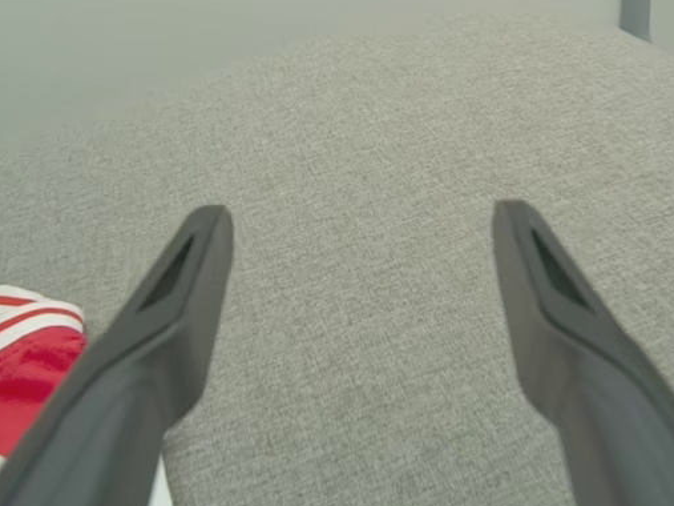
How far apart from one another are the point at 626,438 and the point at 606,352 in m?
0.011

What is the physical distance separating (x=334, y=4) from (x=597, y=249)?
0.593 metres

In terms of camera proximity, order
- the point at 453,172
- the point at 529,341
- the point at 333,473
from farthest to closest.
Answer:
the point at 453,172
the point at 333,473
the point at 529,341

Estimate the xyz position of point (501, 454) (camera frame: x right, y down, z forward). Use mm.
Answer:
(49, 59, 202)

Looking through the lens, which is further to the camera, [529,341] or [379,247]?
[379,247]

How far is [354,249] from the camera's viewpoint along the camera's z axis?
0.894 feet

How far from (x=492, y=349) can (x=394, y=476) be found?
5.4 centimetres

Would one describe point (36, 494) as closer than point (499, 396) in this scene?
Yes

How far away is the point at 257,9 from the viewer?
28.85 inches

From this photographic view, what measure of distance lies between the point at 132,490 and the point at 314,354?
0.535ft

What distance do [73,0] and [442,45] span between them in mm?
452

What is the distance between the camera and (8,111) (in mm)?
718

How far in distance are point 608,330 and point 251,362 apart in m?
0.169

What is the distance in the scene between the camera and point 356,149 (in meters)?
0.329

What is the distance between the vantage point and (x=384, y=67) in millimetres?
397

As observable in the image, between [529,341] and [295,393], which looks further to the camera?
[295,393]

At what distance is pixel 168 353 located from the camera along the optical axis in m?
0.084

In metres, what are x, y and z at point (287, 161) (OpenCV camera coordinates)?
(-0.025, -0.046, 0.329)

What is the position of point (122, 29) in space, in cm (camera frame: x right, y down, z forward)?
(-23.7, -24.5, 70.1)

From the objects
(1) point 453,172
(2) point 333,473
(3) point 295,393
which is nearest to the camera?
(2) point 333,473

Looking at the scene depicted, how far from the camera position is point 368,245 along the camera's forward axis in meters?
0.273

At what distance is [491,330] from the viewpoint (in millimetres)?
233

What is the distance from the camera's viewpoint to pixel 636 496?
69mm
